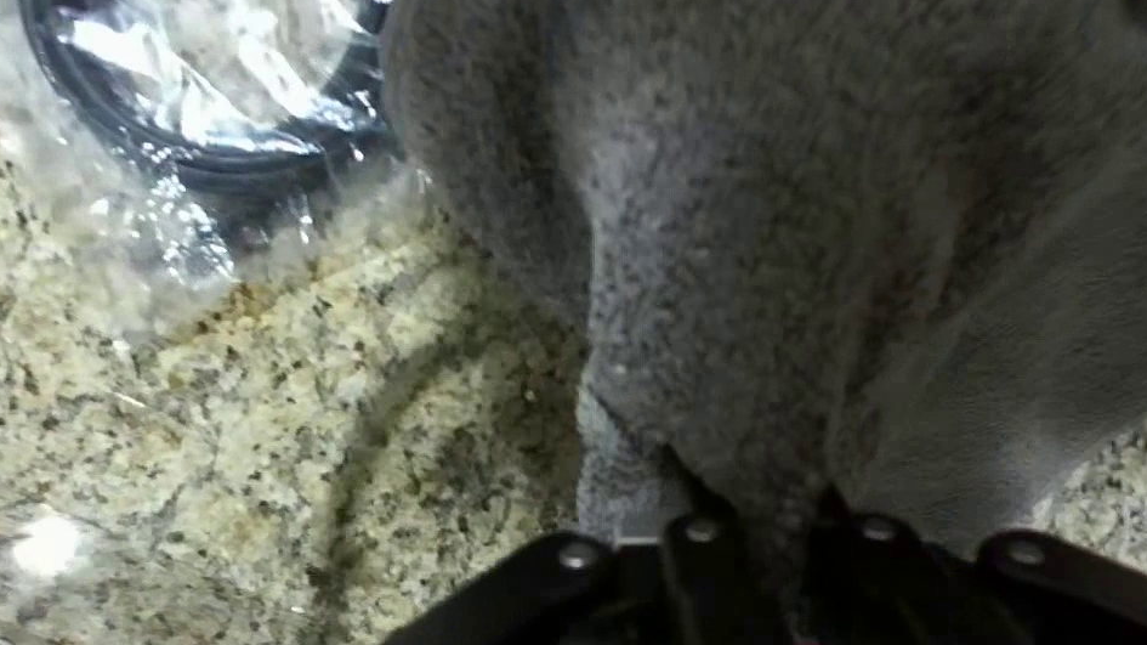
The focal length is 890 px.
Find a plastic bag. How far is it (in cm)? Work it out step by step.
Location: (176, 88)
Opposite edges: (9, 156), (392, 156)
Span in pixels = 392 − 9 = 383 px
Real span ≈ 13.5 cm
Distance from the camera = focal length × real span ÷ span in pixels = 890 × 13.5 ÷ 383 = 31.4 cm
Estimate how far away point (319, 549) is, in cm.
35.5
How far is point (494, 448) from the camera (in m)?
0.348
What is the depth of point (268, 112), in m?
0.306
